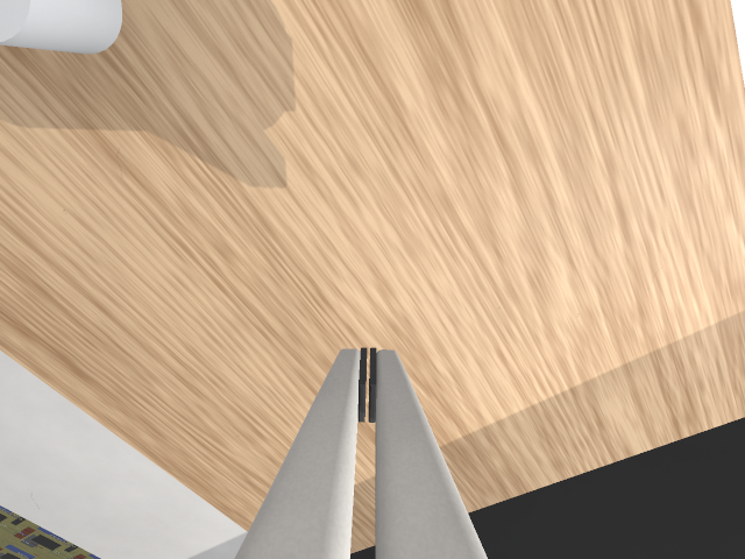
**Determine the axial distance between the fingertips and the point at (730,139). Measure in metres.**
The point at (730,139) is 0.088 m ahead.

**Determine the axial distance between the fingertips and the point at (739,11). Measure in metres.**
The point at (739,11) is 0.088 m ahead.

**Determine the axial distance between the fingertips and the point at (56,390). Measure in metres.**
The point at (56,390) is 0.090 m ahead.

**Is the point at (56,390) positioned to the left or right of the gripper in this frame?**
Hmm, left.

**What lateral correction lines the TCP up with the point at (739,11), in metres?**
Approximately 0.144 m to the right.

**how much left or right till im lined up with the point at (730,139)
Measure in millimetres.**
Close to 160 mm to the right.

